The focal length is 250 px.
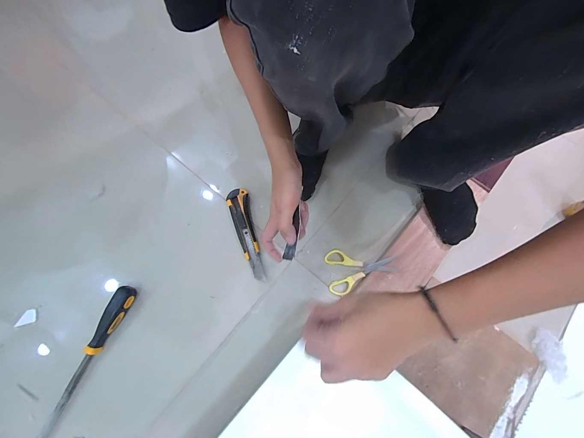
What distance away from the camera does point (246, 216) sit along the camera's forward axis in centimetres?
47.3

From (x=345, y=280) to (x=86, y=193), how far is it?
51.0cm

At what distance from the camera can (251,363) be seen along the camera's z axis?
405 mm

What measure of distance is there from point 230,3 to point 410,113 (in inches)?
21.20

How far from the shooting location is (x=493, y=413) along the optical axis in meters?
0.39

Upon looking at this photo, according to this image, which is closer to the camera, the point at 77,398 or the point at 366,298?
the point at 366,298

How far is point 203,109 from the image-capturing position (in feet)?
1.93

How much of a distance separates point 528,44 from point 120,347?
0.59 meters

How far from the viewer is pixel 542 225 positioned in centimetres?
51.8

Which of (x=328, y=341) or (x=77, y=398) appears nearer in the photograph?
(x=328, y=341)

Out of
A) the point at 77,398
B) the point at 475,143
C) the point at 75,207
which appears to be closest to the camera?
the point at 475,143

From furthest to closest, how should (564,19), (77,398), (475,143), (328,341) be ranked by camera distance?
1. (77,398)
2. (475,143)
3. (328,341)
4. (564,19)

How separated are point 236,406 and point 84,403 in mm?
223

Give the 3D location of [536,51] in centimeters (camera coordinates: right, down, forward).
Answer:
(16.8, -11.5, 17.5)

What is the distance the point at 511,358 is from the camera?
16.00 inches

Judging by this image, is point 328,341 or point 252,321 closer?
point 328,341

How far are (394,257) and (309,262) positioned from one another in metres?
0.15

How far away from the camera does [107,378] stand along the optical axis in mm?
388

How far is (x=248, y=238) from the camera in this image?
0.46 m

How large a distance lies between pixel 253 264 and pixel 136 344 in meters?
0.22

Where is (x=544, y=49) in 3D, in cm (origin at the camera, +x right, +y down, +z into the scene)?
(16.8, -11.3, 16.9)

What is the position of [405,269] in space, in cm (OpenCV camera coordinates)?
(19.8, 8.8, 44.2)

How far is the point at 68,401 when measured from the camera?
1.233 ft
